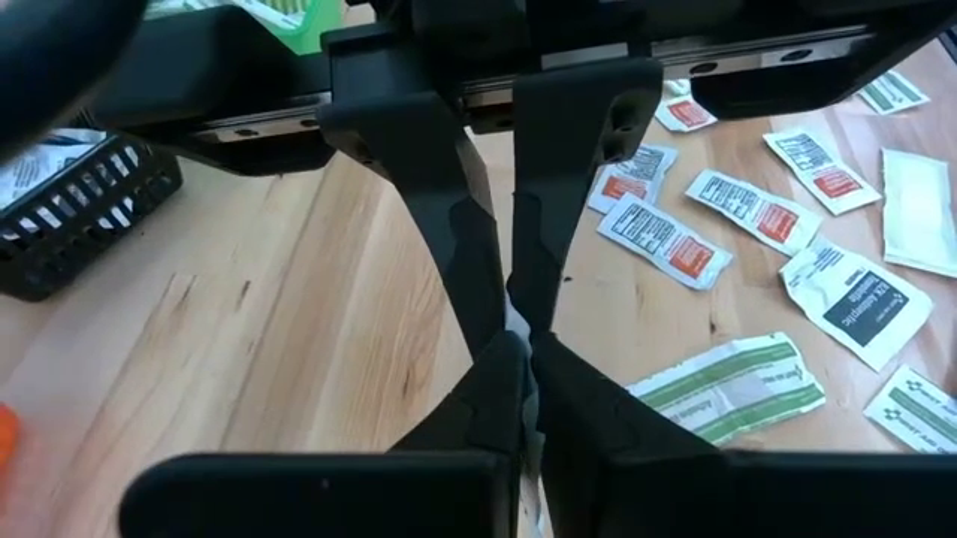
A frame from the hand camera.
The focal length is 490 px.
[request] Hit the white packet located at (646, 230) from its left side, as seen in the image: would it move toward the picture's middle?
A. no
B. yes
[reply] A
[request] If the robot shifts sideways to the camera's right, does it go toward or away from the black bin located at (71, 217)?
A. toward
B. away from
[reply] B
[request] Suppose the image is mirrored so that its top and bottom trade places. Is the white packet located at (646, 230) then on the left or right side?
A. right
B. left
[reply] A
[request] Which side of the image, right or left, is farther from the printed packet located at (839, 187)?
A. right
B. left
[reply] B
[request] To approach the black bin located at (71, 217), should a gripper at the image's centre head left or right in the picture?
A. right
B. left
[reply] B
